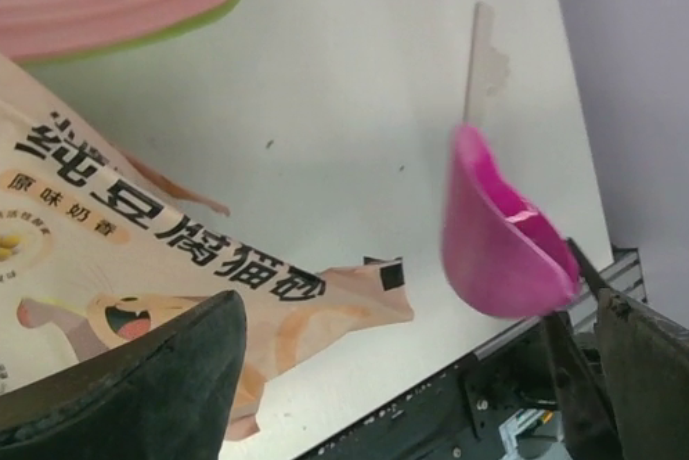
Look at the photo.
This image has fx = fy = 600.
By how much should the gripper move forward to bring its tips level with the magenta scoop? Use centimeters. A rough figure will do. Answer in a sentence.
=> Counting only the direction the gripper points, the magenta scoop is ahead of the jaw tips by 5 cm.
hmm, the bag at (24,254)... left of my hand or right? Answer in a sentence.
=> For alignment with the bag, the direction of travel is left.
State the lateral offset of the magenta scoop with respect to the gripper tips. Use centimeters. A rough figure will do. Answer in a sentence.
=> The left/right displacement of the magenta scoop relative to the tool tip is 3 cm to the right.
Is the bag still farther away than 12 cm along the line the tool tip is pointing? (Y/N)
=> N
